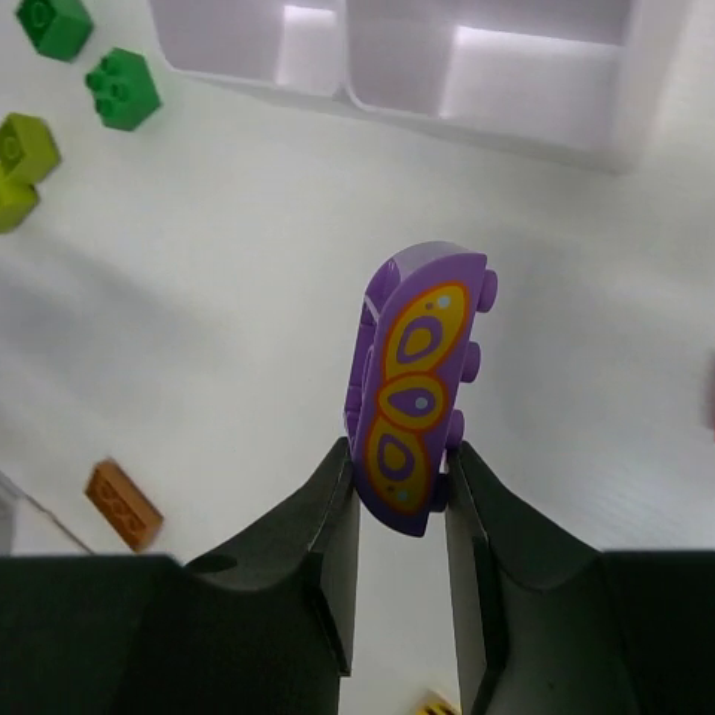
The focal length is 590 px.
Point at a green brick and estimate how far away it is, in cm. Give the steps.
Location: (57, 26)
Edge pixels: (24, 30), (91, 30)
Span in pixels = 91 − 24 = 67 px
Real span ≈ 4.0 cm
Depth = focal length × real span / span in pixels = 590 × 4.0 / 67 = 35.2 cm
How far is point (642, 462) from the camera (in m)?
0.25
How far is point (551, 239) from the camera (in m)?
0.25
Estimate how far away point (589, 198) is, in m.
0.24
